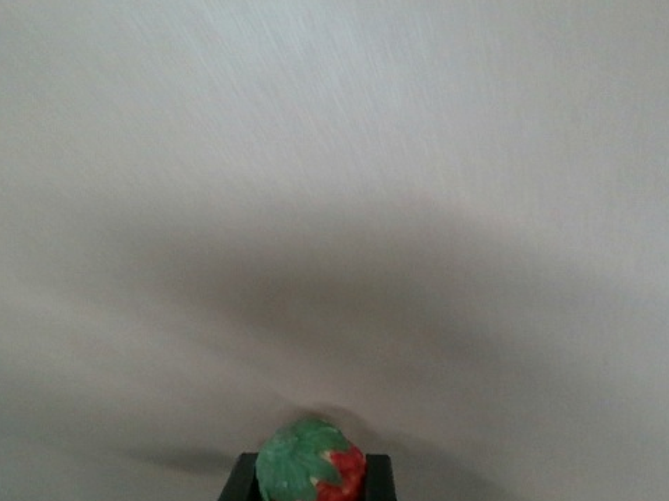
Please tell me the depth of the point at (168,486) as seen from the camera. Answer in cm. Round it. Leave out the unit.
17
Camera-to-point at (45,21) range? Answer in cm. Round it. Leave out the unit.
15
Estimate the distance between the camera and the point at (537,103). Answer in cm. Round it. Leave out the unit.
15
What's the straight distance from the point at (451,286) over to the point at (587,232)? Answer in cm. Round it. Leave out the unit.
4
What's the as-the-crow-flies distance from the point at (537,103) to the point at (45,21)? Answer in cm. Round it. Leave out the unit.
13
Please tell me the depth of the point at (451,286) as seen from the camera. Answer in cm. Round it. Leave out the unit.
16
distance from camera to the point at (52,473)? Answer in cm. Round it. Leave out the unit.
17
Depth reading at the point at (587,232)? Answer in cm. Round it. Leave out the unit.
15
